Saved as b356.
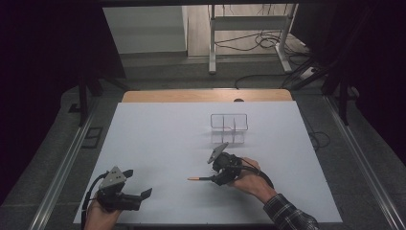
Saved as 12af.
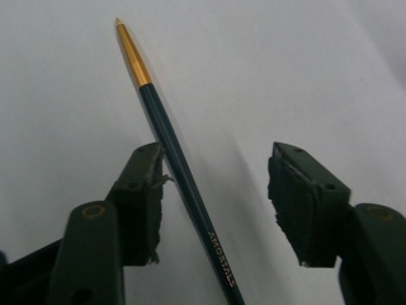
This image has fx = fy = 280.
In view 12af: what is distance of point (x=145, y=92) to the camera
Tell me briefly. Somewhere near 13.0cm.
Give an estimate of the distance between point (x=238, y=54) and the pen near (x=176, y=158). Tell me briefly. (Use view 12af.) Around 6.2cm, point to point.
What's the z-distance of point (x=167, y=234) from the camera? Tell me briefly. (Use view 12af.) 12.2cm from the camera.
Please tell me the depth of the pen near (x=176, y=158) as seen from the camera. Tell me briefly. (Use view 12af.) Roughly 12.6cm.
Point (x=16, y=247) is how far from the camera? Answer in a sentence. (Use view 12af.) I'd say 11.6cm.
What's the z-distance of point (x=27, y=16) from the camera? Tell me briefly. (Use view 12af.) 13.6cm or so.
